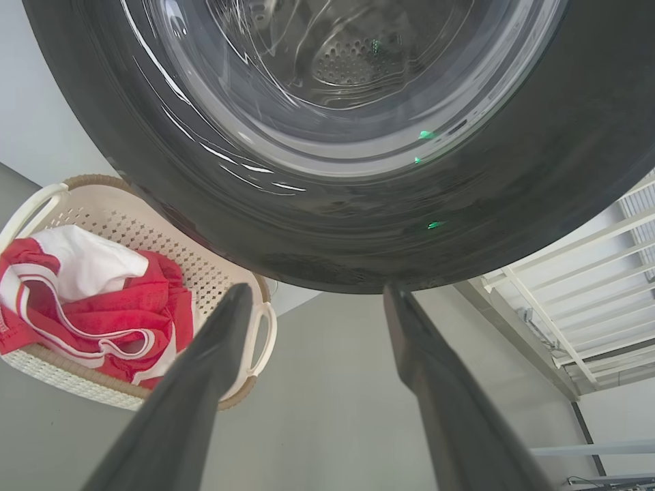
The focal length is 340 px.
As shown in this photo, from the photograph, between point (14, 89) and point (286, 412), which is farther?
point (286, 412)

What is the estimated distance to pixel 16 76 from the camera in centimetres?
33.9

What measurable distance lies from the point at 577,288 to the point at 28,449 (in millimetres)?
2283

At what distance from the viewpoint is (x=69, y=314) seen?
34.9 cm

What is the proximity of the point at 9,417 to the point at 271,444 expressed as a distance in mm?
363

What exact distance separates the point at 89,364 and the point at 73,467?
144 mm

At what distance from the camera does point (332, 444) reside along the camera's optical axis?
2.125ft

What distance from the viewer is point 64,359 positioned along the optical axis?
11.71 inches

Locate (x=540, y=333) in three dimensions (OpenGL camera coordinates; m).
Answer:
(1.350, -0.556, -2.117)

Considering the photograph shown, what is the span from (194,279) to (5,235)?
0.887 feet

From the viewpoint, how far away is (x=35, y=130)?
0.387m

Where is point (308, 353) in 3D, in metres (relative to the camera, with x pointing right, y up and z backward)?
(-0.039, -0.235, -0.722)

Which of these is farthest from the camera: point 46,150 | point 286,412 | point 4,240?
point 286,412

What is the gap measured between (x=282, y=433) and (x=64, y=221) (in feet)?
1.554

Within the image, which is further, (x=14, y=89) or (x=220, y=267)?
(x=220, y=267)

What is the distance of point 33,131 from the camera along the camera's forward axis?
15.28 inches

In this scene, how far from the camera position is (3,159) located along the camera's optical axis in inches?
16.51

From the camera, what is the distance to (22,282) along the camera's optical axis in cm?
28.0

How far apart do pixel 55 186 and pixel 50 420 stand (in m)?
0.269

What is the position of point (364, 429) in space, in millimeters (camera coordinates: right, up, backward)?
(81, -402, -730)

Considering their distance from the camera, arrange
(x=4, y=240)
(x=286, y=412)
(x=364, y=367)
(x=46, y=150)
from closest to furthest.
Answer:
(x=4, y=240), (x=46, y=150), (x=286, y=412), (x=364, y=367)

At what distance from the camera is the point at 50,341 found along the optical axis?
0.940 feet

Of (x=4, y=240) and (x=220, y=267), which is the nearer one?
(x=4, y=240)
